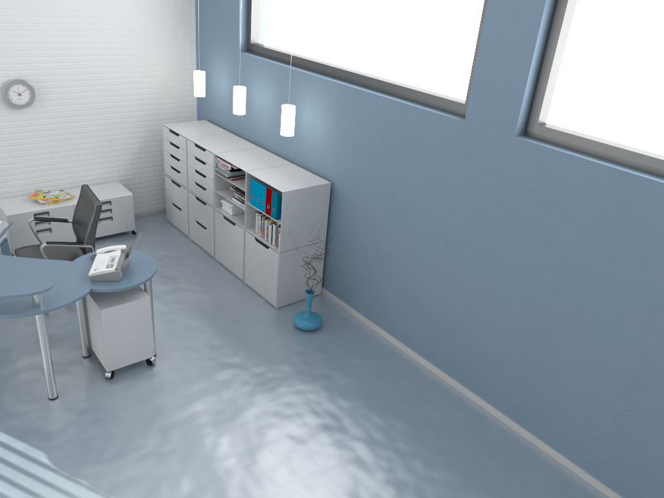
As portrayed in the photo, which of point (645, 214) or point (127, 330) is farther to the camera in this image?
point (127, 330)

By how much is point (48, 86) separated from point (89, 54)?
1.72 feet

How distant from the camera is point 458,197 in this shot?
4.07 m

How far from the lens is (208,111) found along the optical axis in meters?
6.58

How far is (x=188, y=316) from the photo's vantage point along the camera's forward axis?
5.05 metres

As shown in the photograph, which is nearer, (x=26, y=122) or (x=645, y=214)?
(x=645, y=214)

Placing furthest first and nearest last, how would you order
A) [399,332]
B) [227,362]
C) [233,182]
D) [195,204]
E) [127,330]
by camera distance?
[195,204] > [233,182] > [399,332] > [227,362] > [127,330]

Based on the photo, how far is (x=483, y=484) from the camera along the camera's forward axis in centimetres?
365

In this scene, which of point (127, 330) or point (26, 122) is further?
point (26, 122)

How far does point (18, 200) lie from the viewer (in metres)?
5.77

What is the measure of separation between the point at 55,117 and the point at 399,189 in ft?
12.1

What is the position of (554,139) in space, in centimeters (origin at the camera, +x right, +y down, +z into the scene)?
(136, -67, 352)

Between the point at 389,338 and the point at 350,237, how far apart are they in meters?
0.95

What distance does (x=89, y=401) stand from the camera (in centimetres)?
401

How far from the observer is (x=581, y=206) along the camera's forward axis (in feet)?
11.1

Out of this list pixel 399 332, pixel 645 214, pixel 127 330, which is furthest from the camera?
pixel 399 332

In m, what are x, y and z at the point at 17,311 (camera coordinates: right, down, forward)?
(-1.97, 0.39, 3.59)

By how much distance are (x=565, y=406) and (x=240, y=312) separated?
278cm

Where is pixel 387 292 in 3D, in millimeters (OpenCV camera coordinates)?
(471, 366, 4882)

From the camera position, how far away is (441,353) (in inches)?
179

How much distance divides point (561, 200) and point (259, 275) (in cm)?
287

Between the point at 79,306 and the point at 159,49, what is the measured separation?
3266 millimetres

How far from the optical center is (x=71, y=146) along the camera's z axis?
19.8ft
